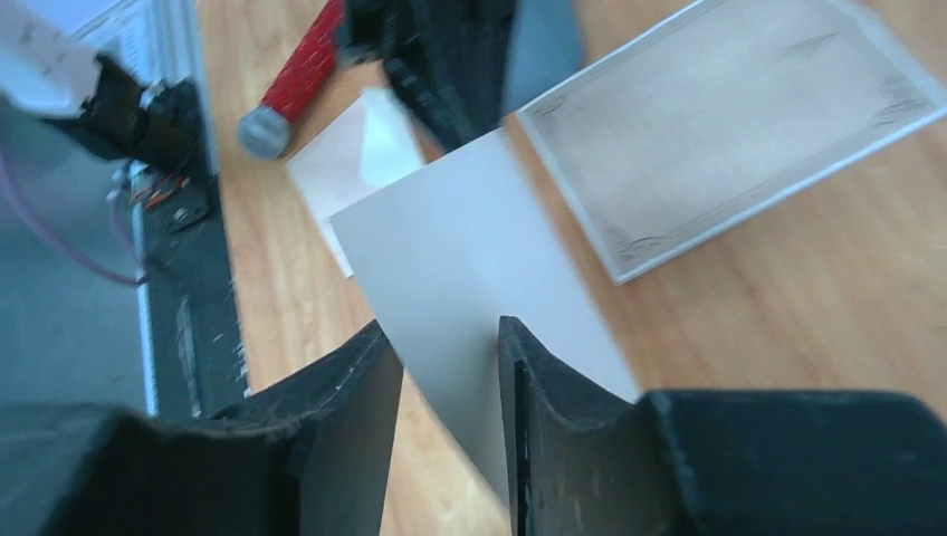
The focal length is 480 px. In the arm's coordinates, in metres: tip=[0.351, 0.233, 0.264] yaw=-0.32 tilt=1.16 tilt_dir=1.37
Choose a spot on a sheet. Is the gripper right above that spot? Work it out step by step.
Sheet: at (469, 257)
Spot straight below the gripper: (449, 323)
Gap right in the picture ≈ 0.005 m
Gap up in the picture ≈ 0.022 m
Picture right, in the arm's axes = (cos(yaw), sin(yaw)) = (cos(-0.32), sin(-0.32)) = (0.949, -0.315)
Picture up, in the arm's axes = (-sin(yaw), cos(yaw)) = (0.315, 0.949)
Move = gap right × picture right + gap up × picture up = 0.005 × (0.949, -0.315) + 0.022 × (0.315, 0.949) = (0.012, 0.019) m
Target = tip + move = (0.351, 0.233) + (0.012, 0.019) = (0.363, 0.252) m
Length of the move = √(0.012² + 0.019²) = 0.022 m
Lined up (within 0.02 m)? 0.022 ≥ 0.02, so no
